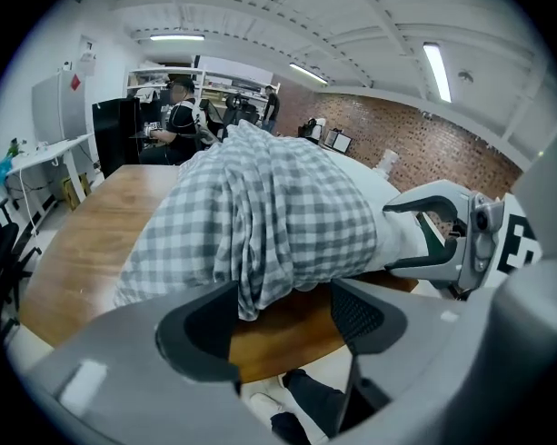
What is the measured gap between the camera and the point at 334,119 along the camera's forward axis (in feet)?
9.88

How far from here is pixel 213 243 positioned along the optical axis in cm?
10.4

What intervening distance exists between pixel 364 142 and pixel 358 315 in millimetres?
3725

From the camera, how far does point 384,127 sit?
7.045 feet

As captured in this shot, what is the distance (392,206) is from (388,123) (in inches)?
143.44

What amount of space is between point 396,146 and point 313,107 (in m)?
2.83

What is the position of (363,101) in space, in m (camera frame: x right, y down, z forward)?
(2.104, -2.988, 2.317)

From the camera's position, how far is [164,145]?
94.2cm

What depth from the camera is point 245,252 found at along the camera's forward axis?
105 mm

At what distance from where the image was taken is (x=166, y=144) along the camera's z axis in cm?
94.7

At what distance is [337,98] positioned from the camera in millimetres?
2797

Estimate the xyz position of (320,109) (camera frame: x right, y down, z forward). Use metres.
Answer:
(1.239, -3.387, 3.262)

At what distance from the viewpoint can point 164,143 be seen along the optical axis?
0.94m

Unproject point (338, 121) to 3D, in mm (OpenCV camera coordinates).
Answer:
(1599, -2708, 2951)

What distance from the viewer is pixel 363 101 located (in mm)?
2335
